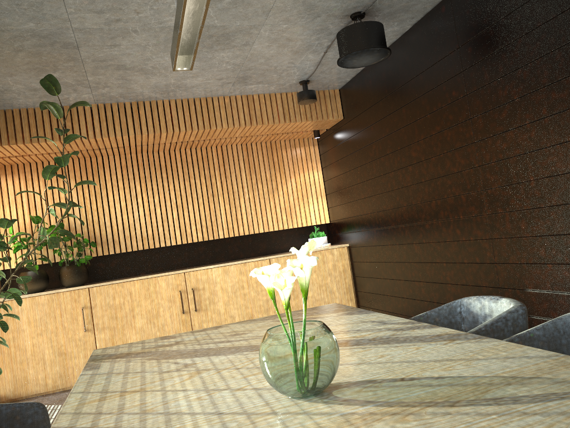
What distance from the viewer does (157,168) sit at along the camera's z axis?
7396 mm

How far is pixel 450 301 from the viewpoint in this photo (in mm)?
5135

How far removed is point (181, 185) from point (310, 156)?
216 centimetres

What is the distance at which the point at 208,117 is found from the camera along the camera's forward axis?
664cm

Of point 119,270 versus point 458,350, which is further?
point 119,270

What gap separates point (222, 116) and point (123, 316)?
2944mm

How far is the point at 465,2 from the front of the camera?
4.35 meters

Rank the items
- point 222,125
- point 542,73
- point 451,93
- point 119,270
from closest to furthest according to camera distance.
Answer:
point 542,73 < point 451,93 < point 222,125 < point 119,270

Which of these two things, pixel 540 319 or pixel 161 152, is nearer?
pixel 540 319

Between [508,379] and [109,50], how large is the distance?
4.41m

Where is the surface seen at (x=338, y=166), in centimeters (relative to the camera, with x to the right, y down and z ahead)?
(81, -71, 748)

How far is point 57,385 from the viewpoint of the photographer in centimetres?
622

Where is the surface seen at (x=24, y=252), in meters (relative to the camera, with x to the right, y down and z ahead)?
(-3.59, 0.53, 6.80)

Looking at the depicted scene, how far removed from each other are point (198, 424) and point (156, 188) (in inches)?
239

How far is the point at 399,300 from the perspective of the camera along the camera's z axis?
20.2 ft

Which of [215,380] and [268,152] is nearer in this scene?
[215,380]

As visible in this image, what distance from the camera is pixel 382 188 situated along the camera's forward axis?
623 cm

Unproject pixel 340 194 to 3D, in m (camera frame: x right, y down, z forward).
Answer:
(0.85, -0.30, 7.53)

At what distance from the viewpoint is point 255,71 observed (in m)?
5.82

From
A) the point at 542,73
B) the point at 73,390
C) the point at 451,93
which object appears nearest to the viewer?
the point at 73,390

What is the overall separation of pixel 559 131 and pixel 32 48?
4.40 meters

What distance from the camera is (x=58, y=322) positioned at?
248 inches

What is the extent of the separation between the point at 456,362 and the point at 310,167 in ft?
20.8
